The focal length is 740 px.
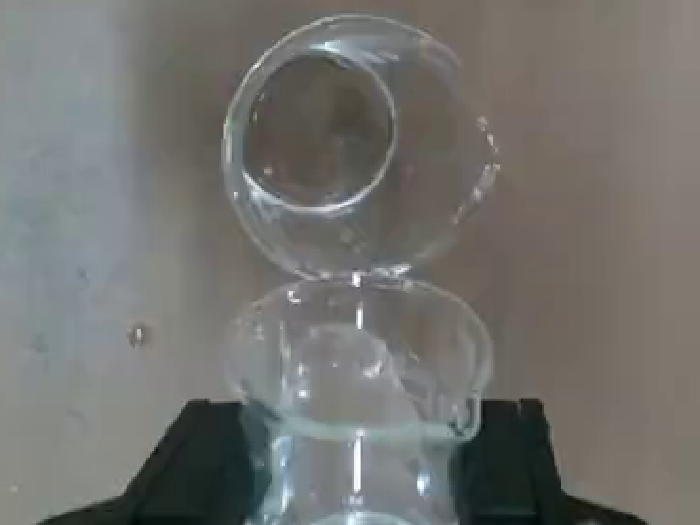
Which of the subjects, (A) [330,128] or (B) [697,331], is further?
(B) [697,331]

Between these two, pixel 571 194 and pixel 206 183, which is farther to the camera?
pixel 571 194

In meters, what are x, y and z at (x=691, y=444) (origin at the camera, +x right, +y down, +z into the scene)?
(0.179, 0.095, 0.380)

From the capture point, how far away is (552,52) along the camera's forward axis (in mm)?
312

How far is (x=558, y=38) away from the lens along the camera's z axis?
311 mm

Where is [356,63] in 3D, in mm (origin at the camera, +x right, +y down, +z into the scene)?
(3, -82, 297)

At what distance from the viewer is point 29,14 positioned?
0.271m

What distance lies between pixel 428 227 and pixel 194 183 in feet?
0.330

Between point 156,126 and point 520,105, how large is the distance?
153 millimetres

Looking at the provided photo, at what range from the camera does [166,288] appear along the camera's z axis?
0.306 metres

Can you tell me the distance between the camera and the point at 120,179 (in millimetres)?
292

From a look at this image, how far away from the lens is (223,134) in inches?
11.60

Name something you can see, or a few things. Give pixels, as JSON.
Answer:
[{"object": "beaker", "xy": [360, 392]}]

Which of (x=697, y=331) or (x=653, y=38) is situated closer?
(x=653, y=38)

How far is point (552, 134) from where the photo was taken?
322 millimetres

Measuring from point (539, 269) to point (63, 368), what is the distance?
207 millimetres

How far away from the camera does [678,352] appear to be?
36.4 centimetres
